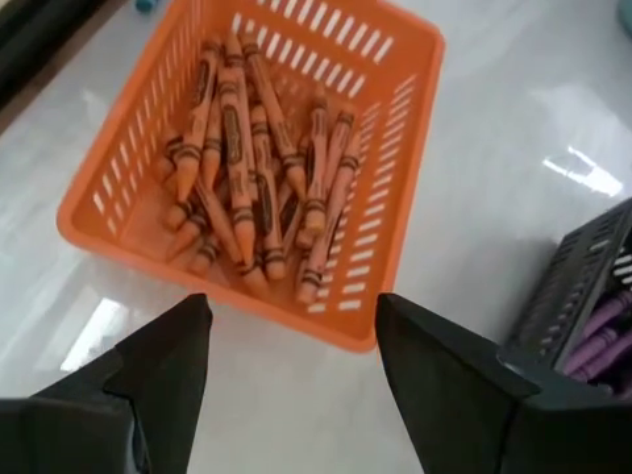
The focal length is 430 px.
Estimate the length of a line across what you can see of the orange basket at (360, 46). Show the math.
Actual size ≈ 11.8 cm
Edges: (126, 86), (412, 193)
Size in pixels = √((412 - 126)² + (193 - 86)²) = 305 px
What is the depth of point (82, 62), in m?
0.21
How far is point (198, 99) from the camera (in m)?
0.20
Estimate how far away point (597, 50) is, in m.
0.33
